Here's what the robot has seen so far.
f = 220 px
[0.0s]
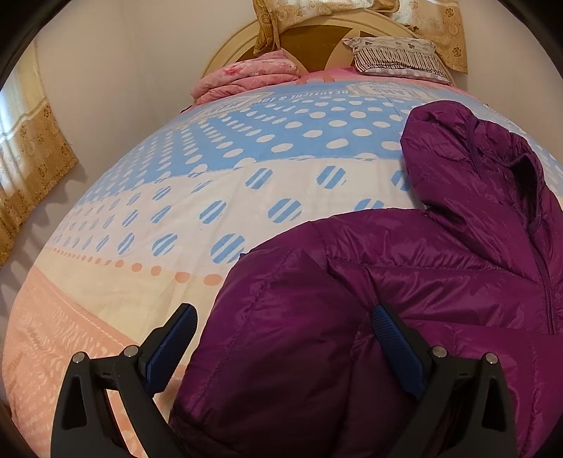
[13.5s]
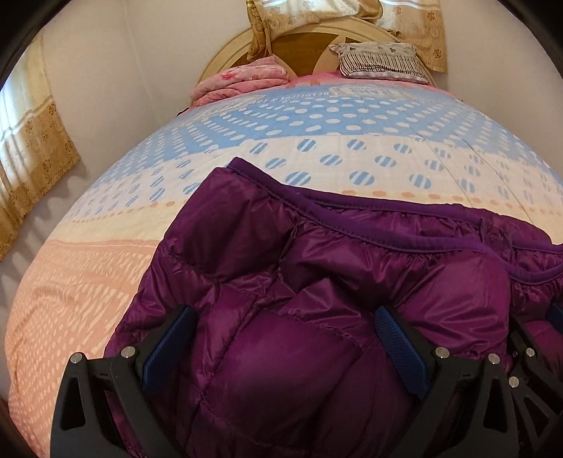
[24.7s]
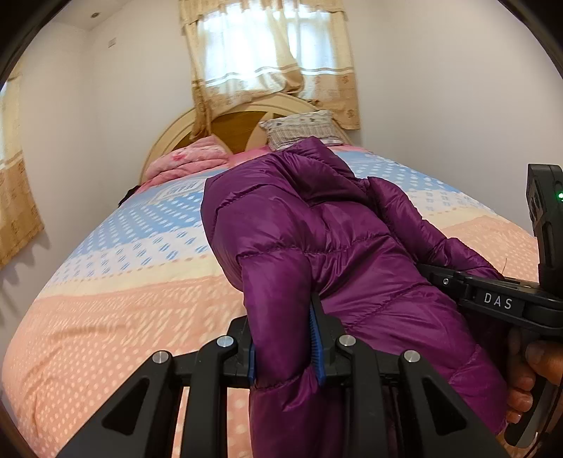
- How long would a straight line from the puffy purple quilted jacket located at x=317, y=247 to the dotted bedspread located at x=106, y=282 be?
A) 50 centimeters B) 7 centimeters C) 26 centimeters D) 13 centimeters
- A)
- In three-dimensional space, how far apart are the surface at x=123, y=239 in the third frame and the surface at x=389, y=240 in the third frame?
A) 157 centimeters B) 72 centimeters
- B)
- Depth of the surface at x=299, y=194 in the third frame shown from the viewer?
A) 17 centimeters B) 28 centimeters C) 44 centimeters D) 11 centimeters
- A)
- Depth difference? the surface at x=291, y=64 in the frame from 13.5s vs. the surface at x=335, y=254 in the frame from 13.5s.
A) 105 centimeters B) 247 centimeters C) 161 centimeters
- A)
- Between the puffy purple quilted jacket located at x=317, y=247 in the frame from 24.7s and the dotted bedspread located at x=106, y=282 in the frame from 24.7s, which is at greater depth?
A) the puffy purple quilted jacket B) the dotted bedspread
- B)
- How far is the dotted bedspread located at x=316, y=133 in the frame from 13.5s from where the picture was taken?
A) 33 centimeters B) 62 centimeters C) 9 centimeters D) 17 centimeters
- A)
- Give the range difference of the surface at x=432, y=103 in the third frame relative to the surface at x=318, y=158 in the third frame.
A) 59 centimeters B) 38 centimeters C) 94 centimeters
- C)
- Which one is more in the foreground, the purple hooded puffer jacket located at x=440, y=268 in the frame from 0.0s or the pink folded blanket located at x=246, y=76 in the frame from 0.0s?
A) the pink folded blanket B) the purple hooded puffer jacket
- B)
